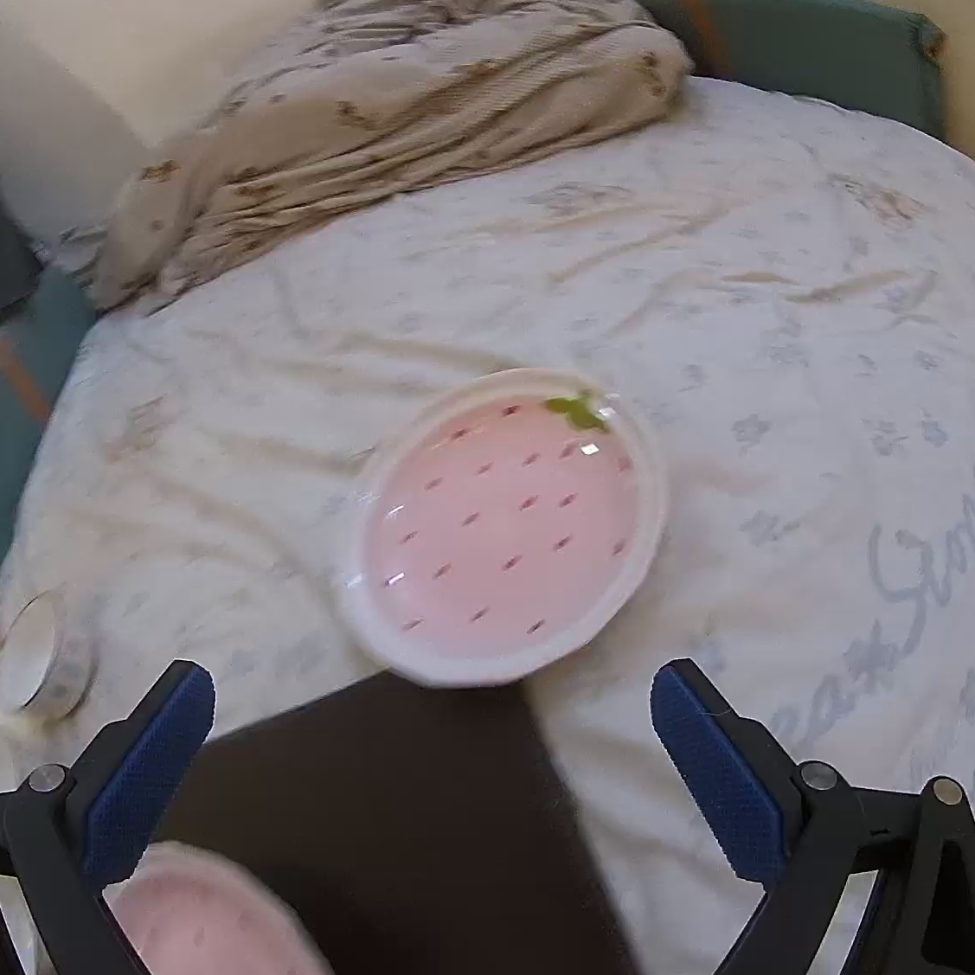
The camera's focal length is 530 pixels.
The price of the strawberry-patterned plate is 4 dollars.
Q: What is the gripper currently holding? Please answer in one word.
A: Nothing
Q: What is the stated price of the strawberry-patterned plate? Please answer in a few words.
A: 4 dollars
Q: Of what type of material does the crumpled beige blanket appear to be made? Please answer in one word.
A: Fabric
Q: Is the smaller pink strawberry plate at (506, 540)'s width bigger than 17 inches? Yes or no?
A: no
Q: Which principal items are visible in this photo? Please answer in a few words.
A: Two pink plates, a dark flat panel, a tape roll, a blanket and a patterned sheet
